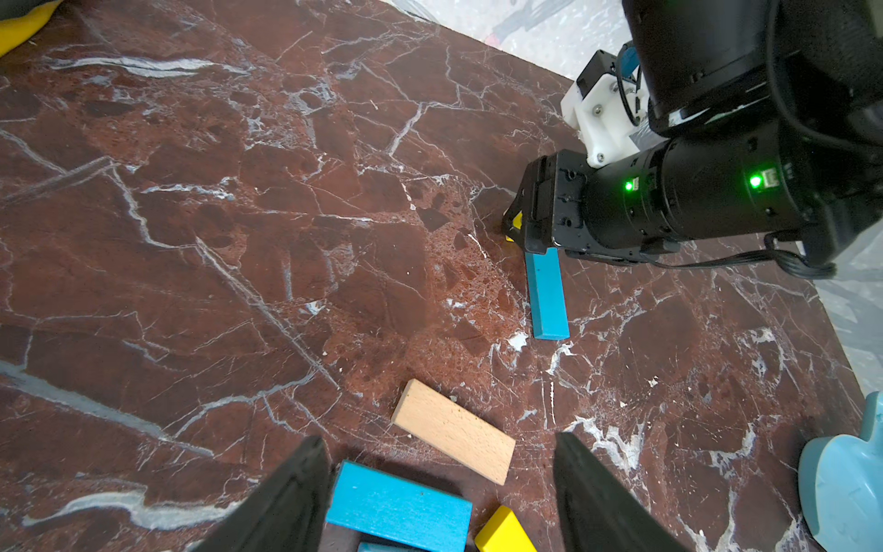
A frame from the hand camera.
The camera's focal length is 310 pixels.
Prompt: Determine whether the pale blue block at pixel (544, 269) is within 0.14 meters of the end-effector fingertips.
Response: No.

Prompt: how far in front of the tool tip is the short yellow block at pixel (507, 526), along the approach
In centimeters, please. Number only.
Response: 5.2

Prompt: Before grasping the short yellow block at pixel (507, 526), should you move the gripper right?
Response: Yes.

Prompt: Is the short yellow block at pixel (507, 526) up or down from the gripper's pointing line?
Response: down

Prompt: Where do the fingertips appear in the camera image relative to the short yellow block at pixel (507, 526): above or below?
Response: Above.

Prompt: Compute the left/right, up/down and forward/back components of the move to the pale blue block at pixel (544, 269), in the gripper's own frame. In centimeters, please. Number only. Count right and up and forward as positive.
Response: 10.1, -4.1, 20.3

